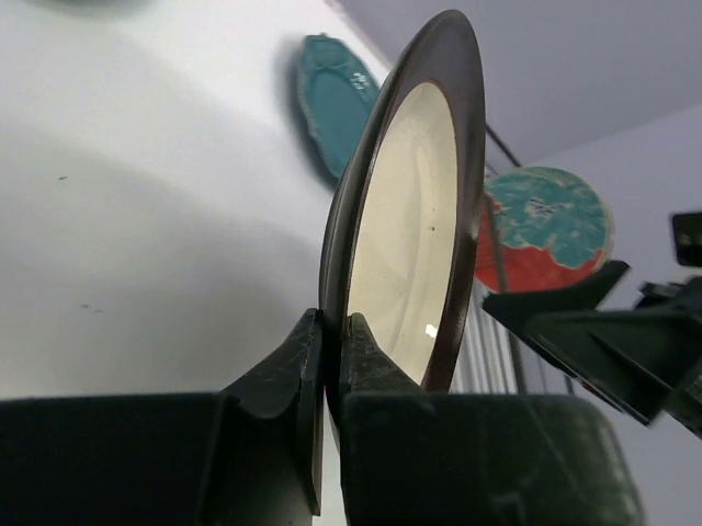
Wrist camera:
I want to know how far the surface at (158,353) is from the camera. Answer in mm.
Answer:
I'd say 261 millimetres.
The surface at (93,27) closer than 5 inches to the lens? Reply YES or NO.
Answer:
NO
